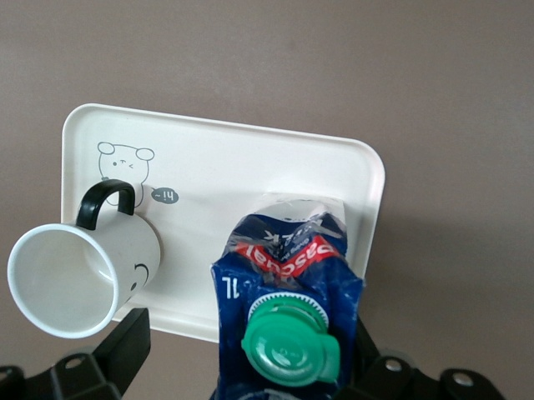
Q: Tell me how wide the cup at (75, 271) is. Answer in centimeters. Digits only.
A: 8.0
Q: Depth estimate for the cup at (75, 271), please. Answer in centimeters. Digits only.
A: 31.2
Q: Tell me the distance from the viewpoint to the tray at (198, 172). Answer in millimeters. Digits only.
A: 314
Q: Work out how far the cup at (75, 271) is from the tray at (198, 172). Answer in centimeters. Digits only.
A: 15.4
